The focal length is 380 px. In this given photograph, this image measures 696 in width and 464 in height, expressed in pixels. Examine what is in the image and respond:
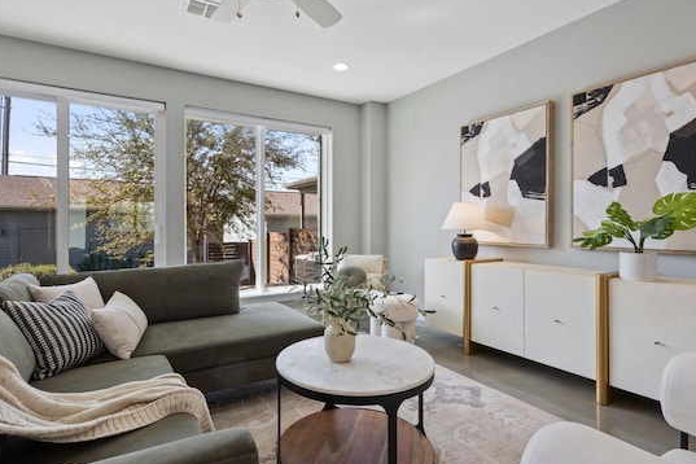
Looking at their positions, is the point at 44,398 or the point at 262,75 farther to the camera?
the point at 262,75

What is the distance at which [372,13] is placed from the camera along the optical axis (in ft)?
8.92

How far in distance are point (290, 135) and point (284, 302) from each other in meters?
1.97

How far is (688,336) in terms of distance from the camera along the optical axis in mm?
2092

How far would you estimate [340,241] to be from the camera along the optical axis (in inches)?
184

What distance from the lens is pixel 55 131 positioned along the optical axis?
3.22 metres

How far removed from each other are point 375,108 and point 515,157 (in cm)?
200

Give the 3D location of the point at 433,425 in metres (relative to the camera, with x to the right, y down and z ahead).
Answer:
(0.47, 1.07, 2.12)

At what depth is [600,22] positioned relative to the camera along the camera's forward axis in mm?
2787

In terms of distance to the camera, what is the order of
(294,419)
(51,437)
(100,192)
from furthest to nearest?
(100,192), (294,419), (51,437)

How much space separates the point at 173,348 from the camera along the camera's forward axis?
214 cm

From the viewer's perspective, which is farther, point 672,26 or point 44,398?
point 672,26

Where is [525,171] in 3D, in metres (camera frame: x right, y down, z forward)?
(1.50, -0.51, 3.27)

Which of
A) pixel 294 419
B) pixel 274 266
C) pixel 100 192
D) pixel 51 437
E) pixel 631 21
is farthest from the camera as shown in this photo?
pixel 274 266

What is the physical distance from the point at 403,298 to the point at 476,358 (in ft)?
2.51

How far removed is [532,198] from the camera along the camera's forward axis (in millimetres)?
3224

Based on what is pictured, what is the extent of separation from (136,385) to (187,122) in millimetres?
3041

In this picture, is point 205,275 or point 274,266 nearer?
point 205,275

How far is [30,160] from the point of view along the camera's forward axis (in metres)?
3.11

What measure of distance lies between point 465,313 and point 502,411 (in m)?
1.05

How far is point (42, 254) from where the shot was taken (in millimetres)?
3146

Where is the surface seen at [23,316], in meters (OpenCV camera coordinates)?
(-1.49, 0.39, 1.68)

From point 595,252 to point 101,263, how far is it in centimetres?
412
